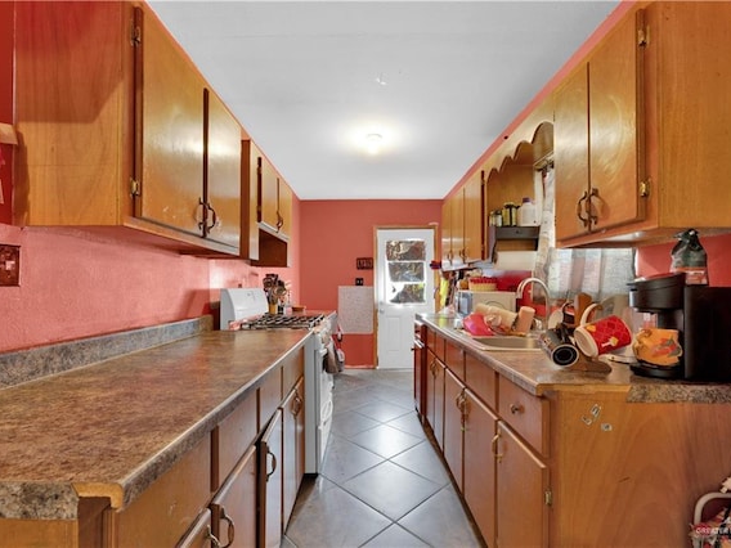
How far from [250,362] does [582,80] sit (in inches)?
64.1

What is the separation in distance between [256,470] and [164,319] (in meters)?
1.01

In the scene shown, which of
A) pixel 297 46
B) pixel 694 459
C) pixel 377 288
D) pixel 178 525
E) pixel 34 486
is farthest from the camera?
pixel 377 288

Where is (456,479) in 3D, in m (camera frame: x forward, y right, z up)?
(2.06, 0.50, -1.14)

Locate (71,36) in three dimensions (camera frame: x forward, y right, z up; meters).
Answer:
(1.01, -0.82, 0.66)

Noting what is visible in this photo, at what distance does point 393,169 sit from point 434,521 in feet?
10.2

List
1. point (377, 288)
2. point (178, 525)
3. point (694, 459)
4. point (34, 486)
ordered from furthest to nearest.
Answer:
point (377, 288), point (694, 459), point (178, 525), point (34, 486)

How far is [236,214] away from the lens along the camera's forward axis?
6.28 feet

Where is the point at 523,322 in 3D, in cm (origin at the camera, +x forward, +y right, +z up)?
(221, 93, -29)

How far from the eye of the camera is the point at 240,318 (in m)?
2.43

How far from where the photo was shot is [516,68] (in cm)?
210

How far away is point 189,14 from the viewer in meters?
1.65

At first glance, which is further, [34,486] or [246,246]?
[246,246]

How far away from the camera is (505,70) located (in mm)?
2106

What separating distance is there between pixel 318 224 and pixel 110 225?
4259 mm

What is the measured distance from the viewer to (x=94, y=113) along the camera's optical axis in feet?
3.33

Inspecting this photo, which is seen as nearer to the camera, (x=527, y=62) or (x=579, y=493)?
(x=579, y=493)

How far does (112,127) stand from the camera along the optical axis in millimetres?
1017

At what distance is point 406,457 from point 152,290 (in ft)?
6.32

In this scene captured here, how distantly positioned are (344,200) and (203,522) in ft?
15.5

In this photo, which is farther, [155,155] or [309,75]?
[309,75]

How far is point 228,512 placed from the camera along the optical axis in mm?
939

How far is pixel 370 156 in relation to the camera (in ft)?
11.4
